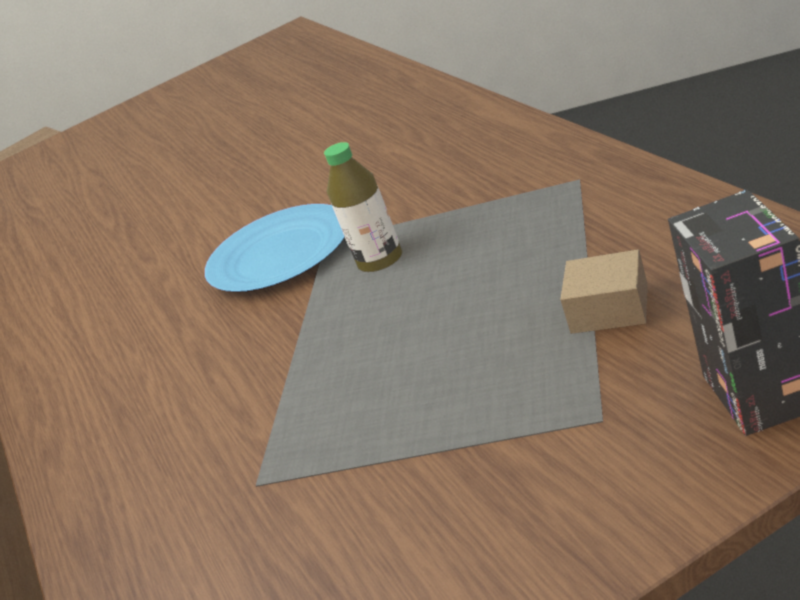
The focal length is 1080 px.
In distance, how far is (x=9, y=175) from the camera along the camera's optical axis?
2.06 metres

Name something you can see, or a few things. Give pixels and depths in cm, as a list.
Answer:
- plate (274, 248): 142.3 cm
- box (743, 306): 81.2 cm

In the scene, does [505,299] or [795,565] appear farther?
[795,565]

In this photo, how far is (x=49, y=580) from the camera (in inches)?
39.92

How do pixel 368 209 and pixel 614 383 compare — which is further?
pixel 368 209

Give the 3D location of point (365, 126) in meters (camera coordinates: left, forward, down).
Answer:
(0.054, 1.686, -0.270)

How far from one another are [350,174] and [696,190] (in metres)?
0.39

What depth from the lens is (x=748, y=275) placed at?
79.9cm

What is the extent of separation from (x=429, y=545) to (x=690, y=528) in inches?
8.29

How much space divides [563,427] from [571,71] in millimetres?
2863

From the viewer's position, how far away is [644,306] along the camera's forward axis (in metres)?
1.05

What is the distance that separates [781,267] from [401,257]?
57.5 cm

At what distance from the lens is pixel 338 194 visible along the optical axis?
4.078 feet

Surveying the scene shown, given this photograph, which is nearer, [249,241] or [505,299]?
[505,299]

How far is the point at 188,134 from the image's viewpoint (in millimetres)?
1924

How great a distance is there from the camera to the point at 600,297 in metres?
1.03

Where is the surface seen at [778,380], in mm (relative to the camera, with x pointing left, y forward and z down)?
(-298, 852, 63)

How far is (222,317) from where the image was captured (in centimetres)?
132.7
